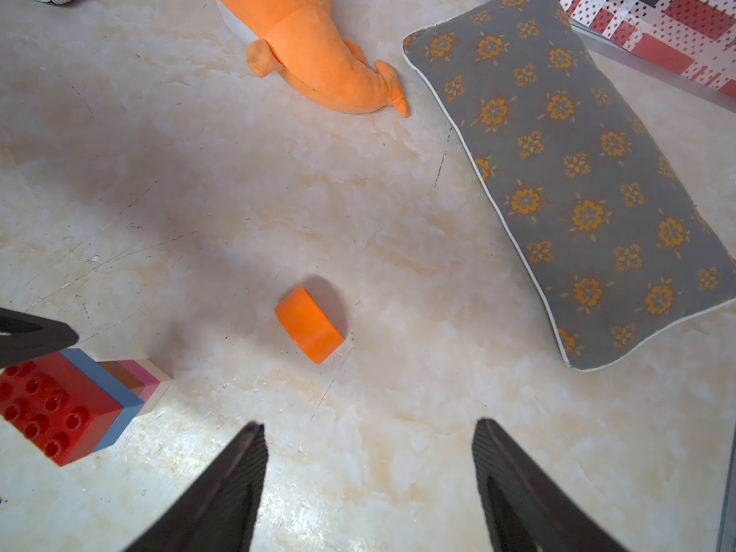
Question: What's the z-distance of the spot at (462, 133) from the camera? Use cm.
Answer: 31.3

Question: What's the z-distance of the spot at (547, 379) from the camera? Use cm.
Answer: 29.3

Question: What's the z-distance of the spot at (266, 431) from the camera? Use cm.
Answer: 27.4

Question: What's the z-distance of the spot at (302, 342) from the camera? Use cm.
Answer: 25.7

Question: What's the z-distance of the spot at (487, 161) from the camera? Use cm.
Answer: 30.5

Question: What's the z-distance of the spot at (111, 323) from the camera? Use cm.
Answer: 28.5

